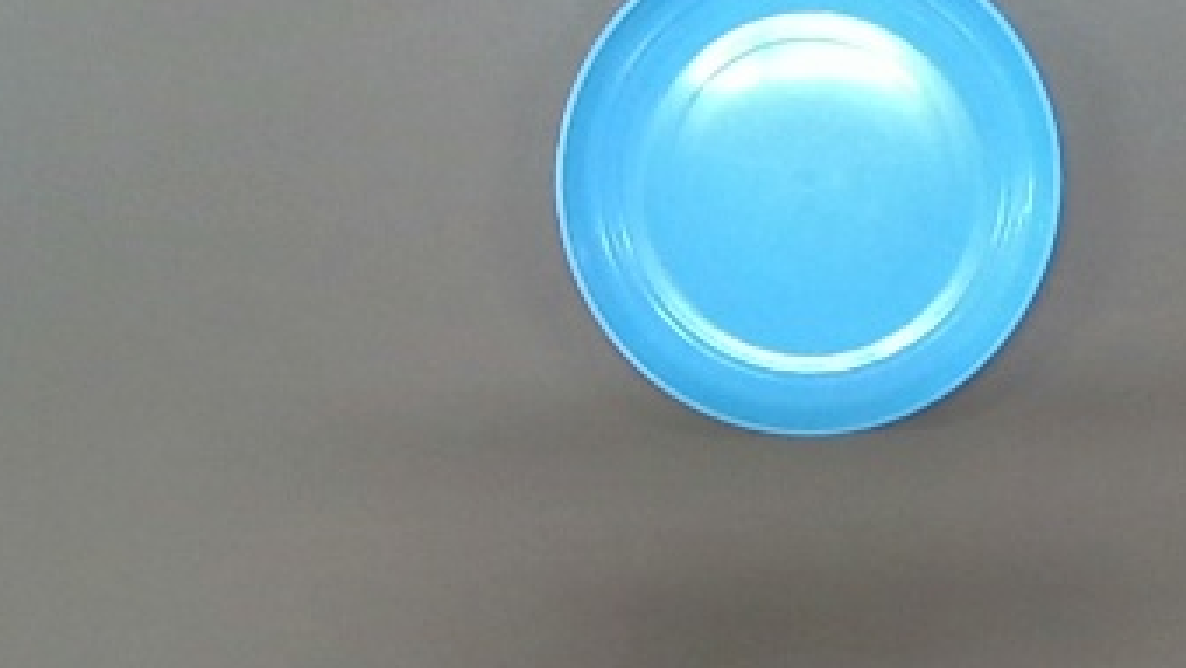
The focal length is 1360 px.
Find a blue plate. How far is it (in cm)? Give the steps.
Pixel: (809, 162)
Edge pixels: (558, 180), (1058, 180)
Size in pixels = 1058 - 558 = 500 px
Actual size ≈ 19.6 cm
Distance = focal length × actual size / size in pixels = 1360 × 19.6 / 500 = 53.3 cm
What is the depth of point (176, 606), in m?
0.611
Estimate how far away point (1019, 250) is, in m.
0.536
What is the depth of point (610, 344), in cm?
57.2
